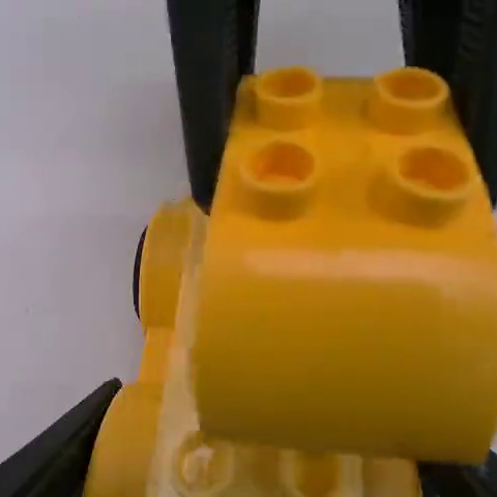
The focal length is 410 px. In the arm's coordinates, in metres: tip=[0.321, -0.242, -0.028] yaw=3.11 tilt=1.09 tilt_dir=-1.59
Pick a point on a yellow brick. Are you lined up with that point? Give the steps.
Yellow brick: pixel (354, 341)
Spot straight below the gripper: (252, 399)
Offset right in the picture: about 0.012 m
Offset up in the picture: about -0.012 m (measured in the arm's xy plane; from this camera angle, the point appears above the landing spot)
Picture right, in the arm's axes = (cos(yaw), sin(yaw)) = (cos(3.11), sin(3.11)) = (-1.000, 0.032)
Picture up, in the arm's axes = (-sin(yaw), cos(yaw)) = (-0.032, -1.000)
Move = offset right * picture right + offset up * picture up = 0.012 * (-1.000, 0.032) + (-0.012) * (-0.032, -1.000) = (-0.012, 0.012) m
Target = tip + move = (0.321, -0.242) + (-0.012, 0.012) = (0.309, -0.230) m
Length of the move = sqrt((-0.012)^2 + 0.012^2) = 0.017 m
Lined up (within 0.02 m)? 0.017 < 0.02, so yes
